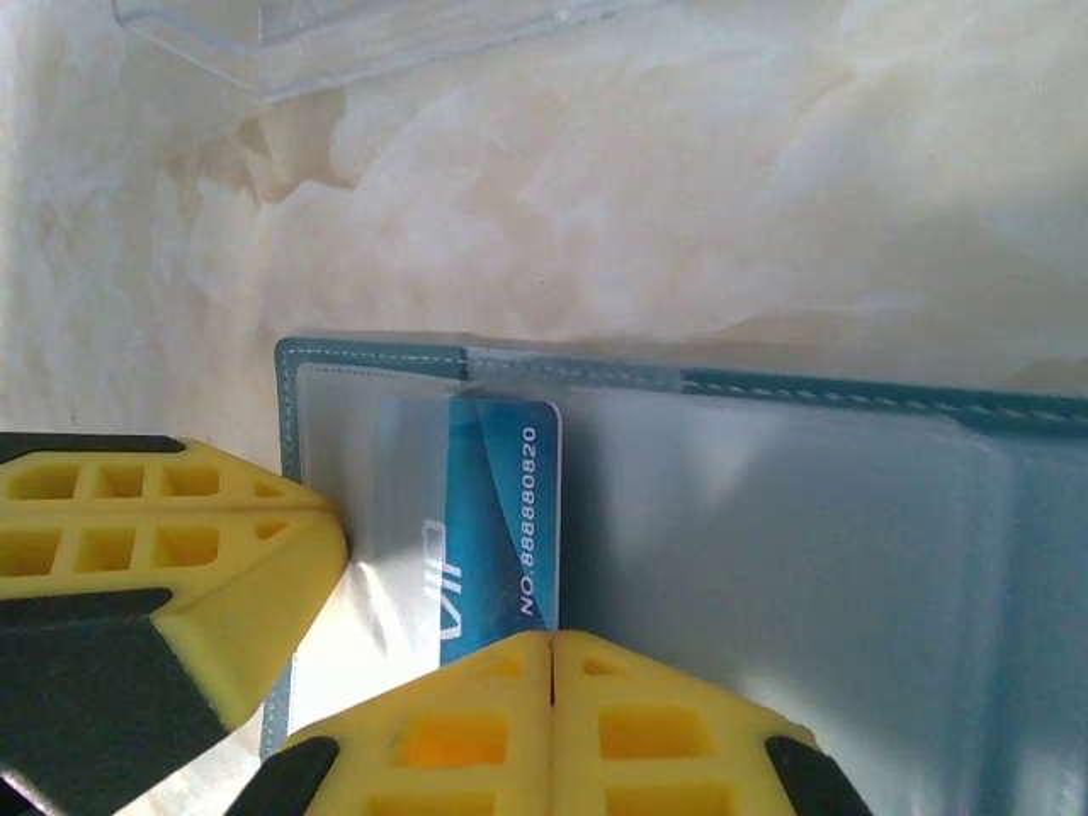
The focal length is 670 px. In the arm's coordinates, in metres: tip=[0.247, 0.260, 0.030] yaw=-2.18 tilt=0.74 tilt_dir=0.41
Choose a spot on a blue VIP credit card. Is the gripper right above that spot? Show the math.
Blue VIP credit card: pixel (502, 510)
Where the gripper would land: (613, 627)
Error right in the image ~ -0.012 m
Error up in the image ~ 0.019 m
Image right, in the arm's axes = (cos(yaw), sin(yaw)) = (cos(-2.18), sin(-2.18)) = (-0.572, -0.820)
Image up, in the arm's axes = (-sin(yaw), cos(yaw)) = (0.820, -0.572)
Move = error right * image right + error up * image up = -0.012 * (-0.572, -0.820) + 0.019 * (0.820, -0.572) = (0.022, -0.001) m
Target = tip + move = (0.247, 0.260) + (0.022, -0.001) = (0.269, 0.259) m
Length of the move = sqrt(0.022**2 + (-0.001)**2) = 0.022 m
Lined up (within 0.02 m)? 0.022 >= 0.02, so no
